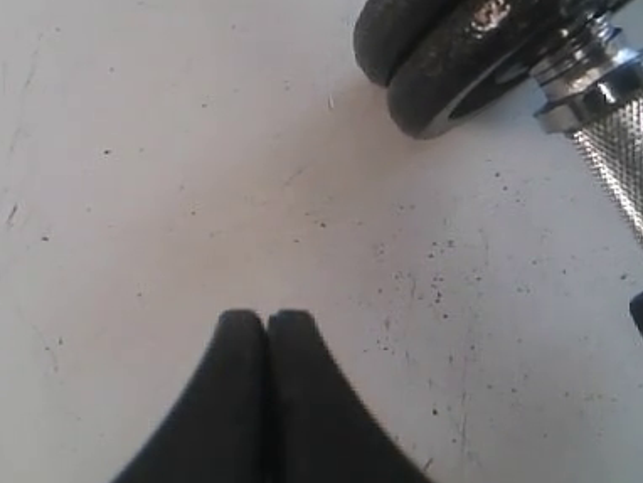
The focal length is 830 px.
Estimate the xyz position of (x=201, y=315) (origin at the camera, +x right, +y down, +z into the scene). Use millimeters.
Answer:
(-33, 20, 225)

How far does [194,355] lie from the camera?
22.3 centimetres

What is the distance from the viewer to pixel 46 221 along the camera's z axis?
21.6 centimetres

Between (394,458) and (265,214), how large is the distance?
156mm

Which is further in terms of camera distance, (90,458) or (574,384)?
(574,384)

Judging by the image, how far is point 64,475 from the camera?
211 mm

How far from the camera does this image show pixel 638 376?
25.7 centimetres

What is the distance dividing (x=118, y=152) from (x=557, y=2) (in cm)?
12.3

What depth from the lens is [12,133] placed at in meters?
0.216

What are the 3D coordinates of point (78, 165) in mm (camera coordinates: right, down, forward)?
(-66, -20, 220)

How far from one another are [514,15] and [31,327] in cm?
14.0

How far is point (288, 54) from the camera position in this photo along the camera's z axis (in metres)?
0.242

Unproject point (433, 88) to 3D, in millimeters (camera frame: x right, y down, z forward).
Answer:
(22, -30, 163)

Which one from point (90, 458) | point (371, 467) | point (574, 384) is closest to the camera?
point (371, 467)

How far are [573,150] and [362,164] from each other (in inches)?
2.67

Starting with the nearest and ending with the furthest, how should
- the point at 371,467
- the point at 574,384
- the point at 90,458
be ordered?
the point at 371,467, the point at 90,458, the point at 574,384

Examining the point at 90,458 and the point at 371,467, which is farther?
the point at 90,458

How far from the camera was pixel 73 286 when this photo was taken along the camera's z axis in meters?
0.216

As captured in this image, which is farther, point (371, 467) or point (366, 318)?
point (366, 318)

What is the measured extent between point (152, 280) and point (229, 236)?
2.4cm

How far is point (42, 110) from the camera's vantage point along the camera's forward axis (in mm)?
219

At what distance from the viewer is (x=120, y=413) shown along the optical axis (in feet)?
0.710

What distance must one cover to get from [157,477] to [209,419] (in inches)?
0.42
